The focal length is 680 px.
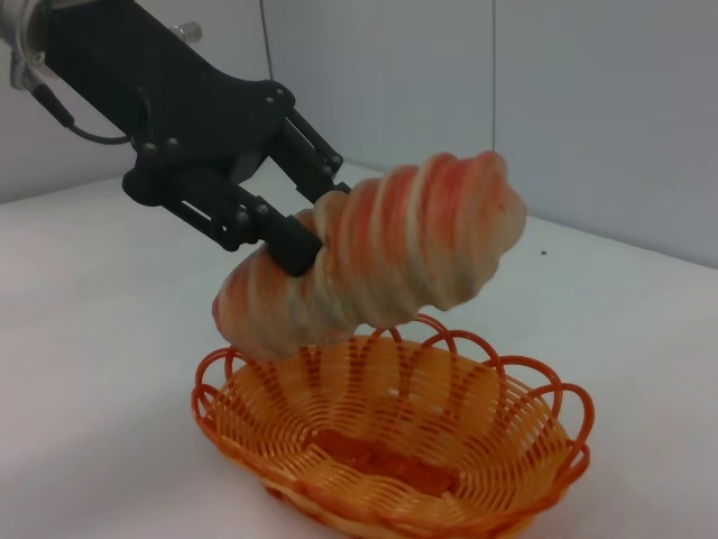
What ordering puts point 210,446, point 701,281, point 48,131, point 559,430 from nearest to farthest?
point 559,430, point 210,446, point 701,281, point 48,131

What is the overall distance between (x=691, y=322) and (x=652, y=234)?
119 millimetres

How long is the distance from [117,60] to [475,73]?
426 mm

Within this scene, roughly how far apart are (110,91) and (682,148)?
384 millimetres

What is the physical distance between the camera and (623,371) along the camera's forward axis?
14.64 inches

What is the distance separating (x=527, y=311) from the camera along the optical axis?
0.443m

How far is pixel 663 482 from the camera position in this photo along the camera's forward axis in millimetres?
292

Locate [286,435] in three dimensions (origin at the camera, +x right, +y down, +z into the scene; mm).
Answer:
(-39, 81, 335)

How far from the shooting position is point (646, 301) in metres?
0.443

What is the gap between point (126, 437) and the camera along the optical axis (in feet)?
1.167

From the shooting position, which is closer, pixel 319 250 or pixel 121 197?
pixel 319 250

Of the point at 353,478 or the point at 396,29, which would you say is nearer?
the point at 353,478

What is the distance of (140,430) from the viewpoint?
0.360 meters

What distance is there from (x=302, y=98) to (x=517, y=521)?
737mm

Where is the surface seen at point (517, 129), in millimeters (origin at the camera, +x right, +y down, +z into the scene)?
(133, -124, 598)

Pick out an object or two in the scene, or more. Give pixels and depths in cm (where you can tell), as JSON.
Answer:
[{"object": "basket", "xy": [527, 494], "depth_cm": 27.3}, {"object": "loaf", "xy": [393, 240]}]

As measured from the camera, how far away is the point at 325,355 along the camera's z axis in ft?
1.186

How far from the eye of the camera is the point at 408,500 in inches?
11.50
